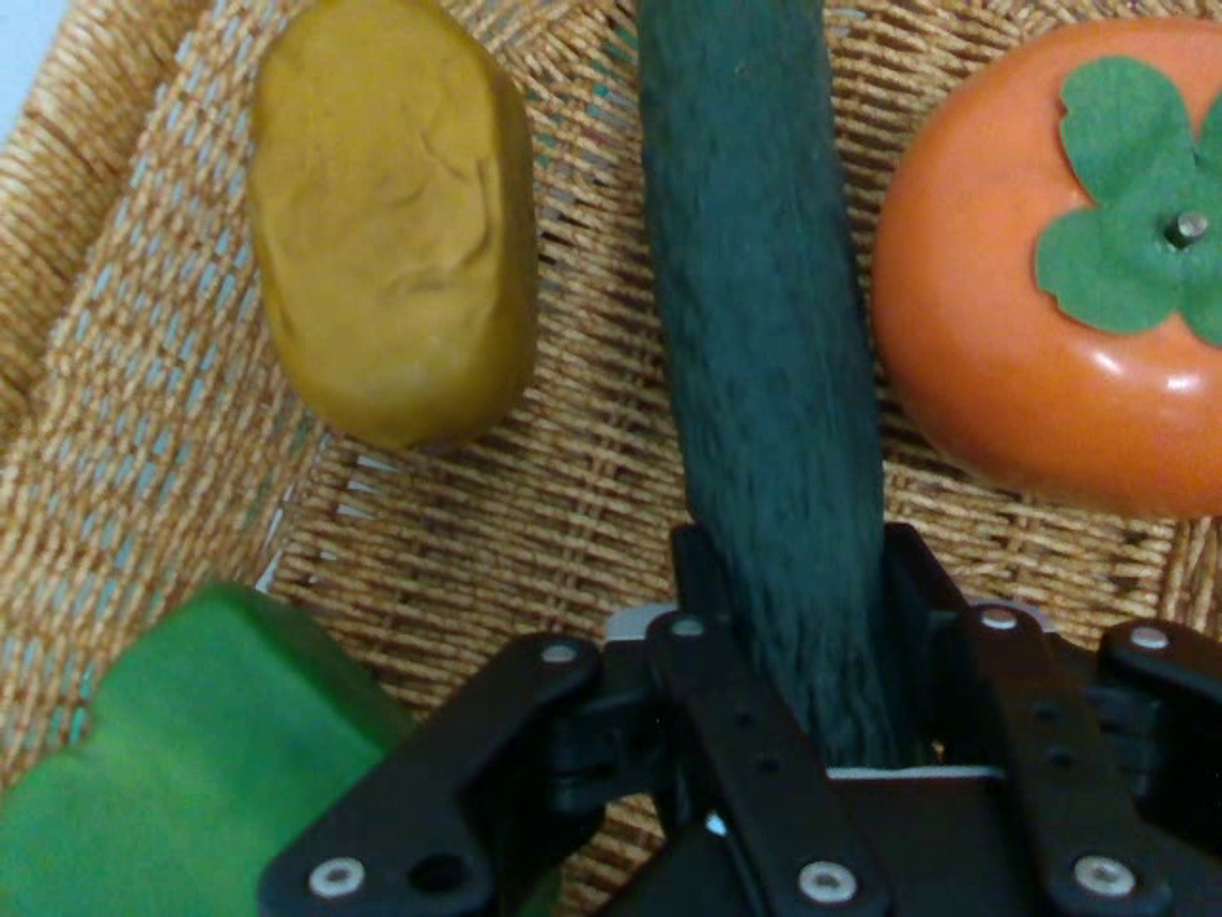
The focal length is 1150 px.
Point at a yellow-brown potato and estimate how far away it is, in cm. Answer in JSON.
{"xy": [403, 230], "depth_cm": 20.4}
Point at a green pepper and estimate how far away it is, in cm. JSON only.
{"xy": [174, 767], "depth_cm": 17.6}
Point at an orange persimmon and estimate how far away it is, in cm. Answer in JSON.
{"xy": [1051, 325], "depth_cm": 17.6}
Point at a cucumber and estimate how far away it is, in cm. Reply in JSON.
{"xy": [755, 287], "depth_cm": 18.3}
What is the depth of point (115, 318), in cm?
22.4
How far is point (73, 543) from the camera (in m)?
0.222
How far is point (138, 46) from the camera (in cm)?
21.4
